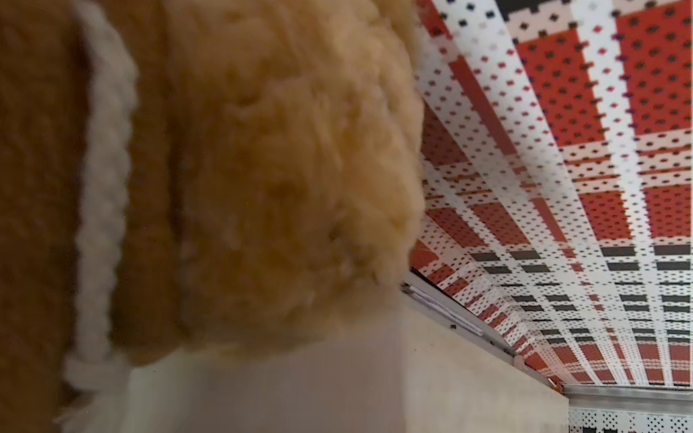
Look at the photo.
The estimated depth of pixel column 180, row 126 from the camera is 83 millimeters.
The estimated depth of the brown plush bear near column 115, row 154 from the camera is 73 millimeters.
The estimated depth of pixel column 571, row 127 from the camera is 197 millimeters.
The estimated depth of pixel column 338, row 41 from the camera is 106 millimeters.
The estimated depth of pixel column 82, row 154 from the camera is 71 millimeters.
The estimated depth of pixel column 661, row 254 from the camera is 284 millimeters.
